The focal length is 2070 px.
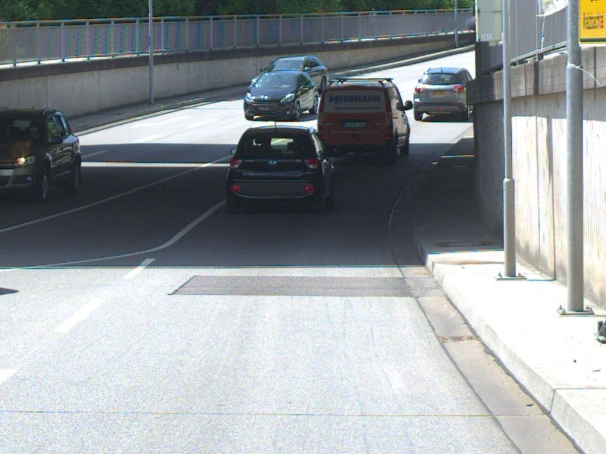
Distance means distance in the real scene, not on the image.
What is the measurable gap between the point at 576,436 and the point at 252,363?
410cm

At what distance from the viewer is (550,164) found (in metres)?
22.3

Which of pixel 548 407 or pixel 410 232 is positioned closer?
pixel 548 407

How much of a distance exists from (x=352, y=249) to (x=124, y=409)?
51.2 feet

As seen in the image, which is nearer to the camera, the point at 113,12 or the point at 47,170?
the point at 47,170

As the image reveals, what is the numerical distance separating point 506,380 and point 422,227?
59.0 ft

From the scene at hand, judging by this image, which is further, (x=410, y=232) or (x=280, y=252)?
(x=410, y=232)

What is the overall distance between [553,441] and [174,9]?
6965cm

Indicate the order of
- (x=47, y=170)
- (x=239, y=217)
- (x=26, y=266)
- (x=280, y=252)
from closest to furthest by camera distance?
1. (x=26, y=266)
2. (x=280, y=252)
3. (x=239, y=217)
4. (x=47, y=170)

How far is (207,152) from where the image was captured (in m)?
52.1

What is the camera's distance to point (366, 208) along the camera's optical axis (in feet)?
119

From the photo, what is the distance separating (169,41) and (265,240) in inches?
1701

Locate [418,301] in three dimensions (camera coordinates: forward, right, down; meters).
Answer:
(20.47, 1.15, 0.73)

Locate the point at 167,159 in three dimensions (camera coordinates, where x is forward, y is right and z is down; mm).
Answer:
(49928, -3269, -1627)

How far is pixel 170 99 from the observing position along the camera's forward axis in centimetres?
7191

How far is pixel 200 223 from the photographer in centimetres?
3259

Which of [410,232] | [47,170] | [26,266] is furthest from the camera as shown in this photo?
[47,170]

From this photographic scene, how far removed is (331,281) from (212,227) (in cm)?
899

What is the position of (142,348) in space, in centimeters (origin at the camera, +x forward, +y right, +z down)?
(1595, -124, 93)

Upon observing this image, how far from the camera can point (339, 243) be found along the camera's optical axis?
28.8 m

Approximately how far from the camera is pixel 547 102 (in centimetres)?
2227

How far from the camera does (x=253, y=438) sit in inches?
445

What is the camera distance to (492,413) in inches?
485
